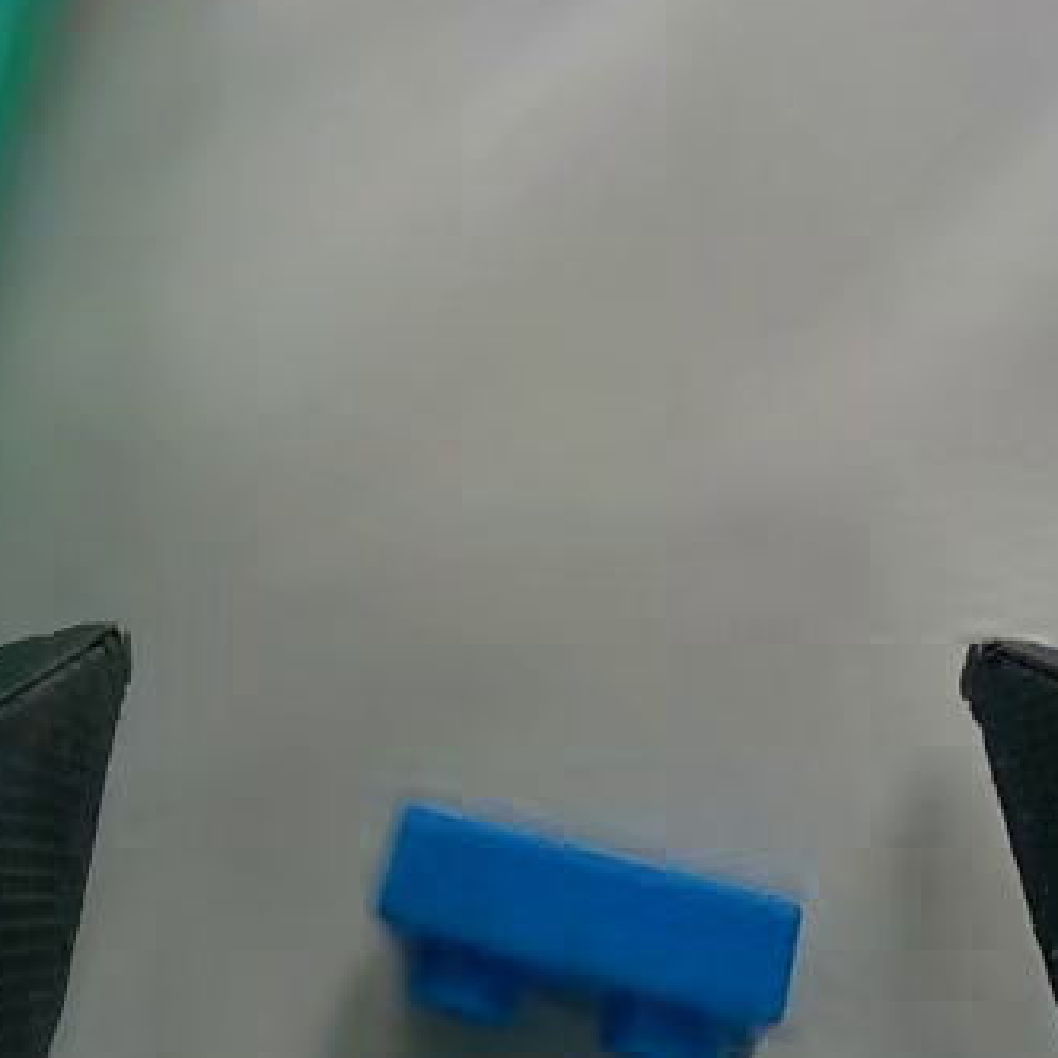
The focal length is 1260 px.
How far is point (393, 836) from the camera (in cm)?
10.2
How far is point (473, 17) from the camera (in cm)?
16.5
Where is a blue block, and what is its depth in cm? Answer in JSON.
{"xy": [594, 938], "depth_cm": 9.6}
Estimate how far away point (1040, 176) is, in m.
0.140
